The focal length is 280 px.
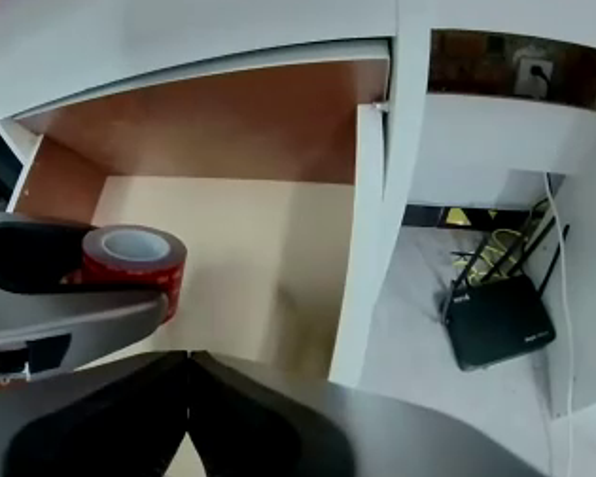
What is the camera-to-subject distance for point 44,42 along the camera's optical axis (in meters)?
0.096

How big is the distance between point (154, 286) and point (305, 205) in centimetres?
14.3

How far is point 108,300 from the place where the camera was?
0.342ft

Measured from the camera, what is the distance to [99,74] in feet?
0.390

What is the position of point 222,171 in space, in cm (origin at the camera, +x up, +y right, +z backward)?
(5.9, -6.4, -24.2)

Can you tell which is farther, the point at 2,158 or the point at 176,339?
the point at 2,158

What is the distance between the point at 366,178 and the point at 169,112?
12.6 centimetres

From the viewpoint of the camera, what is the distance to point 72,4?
8.2 cm

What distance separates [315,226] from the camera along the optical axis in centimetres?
23.5

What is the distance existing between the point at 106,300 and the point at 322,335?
0.156m

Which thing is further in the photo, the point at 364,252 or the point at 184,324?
the point at 184,324

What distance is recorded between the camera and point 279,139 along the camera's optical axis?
18.9 cm

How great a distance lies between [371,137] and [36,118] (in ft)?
0.817

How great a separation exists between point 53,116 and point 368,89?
22.3 cm

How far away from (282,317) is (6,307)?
182mm

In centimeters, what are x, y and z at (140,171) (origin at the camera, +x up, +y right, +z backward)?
(6.9, -15.8, -25.8)

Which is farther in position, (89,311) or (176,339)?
(176,339)

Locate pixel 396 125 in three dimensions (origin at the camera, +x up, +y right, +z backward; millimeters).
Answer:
(51, 49, -135)

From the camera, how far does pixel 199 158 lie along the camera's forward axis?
0.223 m

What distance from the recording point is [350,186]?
0.239 meters

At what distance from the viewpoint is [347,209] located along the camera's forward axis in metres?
0.235

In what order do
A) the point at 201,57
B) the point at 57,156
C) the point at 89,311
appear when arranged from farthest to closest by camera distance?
1. the point at 57,156
2. the point at 201,57
3. the point at 89,311

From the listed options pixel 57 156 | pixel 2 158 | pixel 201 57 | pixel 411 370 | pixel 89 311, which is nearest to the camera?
pixel 89 311
